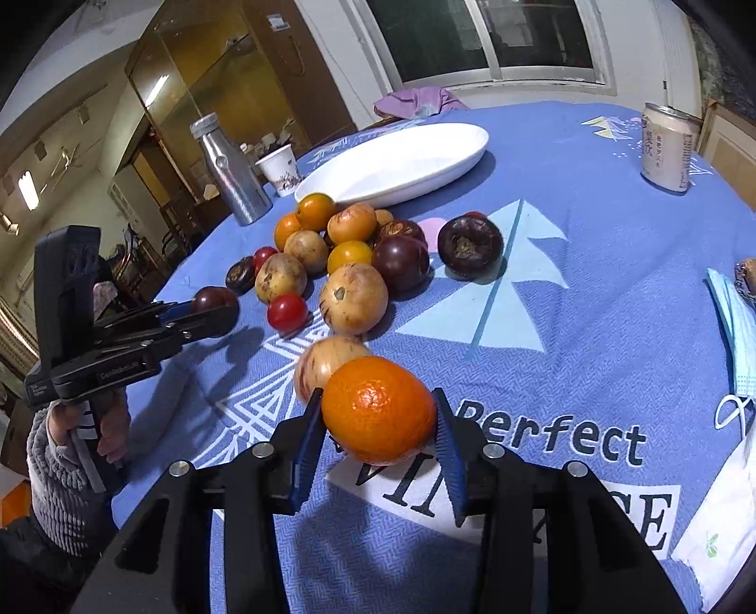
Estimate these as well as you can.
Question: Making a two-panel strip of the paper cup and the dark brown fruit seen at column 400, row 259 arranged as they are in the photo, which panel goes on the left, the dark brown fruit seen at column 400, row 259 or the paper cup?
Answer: The paper cup.

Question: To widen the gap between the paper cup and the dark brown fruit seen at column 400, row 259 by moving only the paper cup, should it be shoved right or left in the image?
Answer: Left.

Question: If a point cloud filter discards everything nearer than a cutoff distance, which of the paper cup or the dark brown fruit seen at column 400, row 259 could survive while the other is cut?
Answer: The paper cup.

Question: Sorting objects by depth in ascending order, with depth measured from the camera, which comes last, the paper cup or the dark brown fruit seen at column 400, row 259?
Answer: The paper cup.

